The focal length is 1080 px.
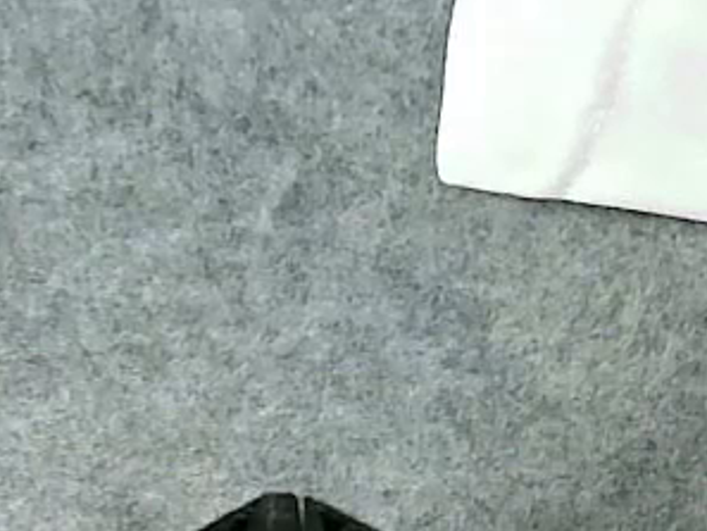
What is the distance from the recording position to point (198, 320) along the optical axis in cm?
19.8

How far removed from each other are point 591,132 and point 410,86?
3.2cm

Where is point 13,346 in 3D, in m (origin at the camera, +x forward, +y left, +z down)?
(0.198, 0.063, 0.015)

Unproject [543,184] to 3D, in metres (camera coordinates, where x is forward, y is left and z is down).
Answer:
(0.188, -0.033, -0.014)

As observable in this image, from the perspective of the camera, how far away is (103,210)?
0.633 feet

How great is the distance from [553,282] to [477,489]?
0.043 m

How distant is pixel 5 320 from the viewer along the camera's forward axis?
197 millimetres

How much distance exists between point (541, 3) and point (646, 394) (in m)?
0.074

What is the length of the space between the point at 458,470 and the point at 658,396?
4.0 cm

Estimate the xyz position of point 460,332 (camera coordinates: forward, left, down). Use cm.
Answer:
(19.9, -2.0, 1.2)

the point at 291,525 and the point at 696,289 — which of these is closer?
the point at 291,525

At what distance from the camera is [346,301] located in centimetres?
19.7

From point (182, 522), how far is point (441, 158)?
0.086 meters

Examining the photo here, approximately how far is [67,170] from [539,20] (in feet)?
0.276

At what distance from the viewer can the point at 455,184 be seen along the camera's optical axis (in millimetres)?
190

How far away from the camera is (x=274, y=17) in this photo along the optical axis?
0.609ft

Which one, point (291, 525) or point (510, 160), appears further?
point (510, 160)

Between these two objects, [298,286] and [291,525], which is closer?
[291,525]

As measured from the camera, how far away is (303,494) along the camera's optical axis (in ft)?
0.675

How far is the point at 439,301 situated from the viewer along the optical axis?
19.7cm

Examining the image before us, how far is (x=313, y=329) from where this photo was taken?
19.8 centimetres
